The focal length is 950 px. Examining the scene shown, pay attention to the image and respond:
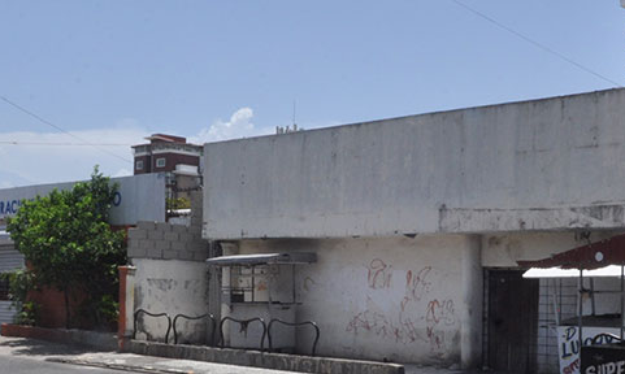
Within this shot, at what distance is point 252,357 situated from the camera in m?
19.2

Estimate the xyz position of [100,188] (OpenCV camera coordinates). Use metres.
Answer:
(-5.60, 0.08, 25.86)

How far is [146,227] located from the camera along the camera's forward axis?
22.5m

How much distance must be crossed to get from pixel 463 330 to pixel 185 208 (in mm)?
11023

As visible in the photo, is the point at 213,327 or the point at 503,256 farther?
the point at 213,327

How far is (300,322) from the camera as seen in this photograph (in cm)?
2130

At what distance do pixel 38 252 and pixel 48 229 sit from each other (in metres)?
0.63

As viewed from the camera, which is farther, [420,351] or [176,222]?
[176,222]

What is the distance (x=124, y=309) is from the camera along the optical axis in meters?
22.6

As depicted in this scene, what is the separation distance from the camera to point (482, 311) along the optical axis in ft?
59.1

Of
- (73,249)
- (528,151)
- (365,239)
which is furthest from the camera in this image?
(73,249)

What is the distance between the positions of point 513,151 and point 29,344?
14.4 metres

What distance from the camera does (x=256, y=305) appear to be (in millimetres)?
21079

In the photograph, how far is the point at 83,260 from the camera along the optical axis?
2405 centimetres

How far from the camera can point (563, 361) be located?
49.3 feet

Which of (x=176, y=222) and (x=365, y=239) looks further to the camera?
(x=176, y=222)

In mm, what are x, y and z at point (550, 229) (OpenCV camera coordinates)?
(4136, 730, 16273)

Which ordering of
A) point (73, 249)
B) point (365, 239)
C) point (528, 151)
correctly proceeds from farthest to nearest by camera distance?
point (73, 249), point (365, 239), point (528, 151)

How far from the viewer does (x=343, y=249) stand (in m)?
20.5

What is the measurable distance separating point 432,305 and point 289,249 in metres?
4.42

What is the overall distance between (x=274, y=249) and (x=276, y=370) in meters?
4.36

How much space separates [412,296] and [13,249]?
15.6 m

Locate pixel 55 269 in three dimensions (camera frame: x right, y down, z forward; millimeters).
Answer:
(-6392, 2082, 24205)
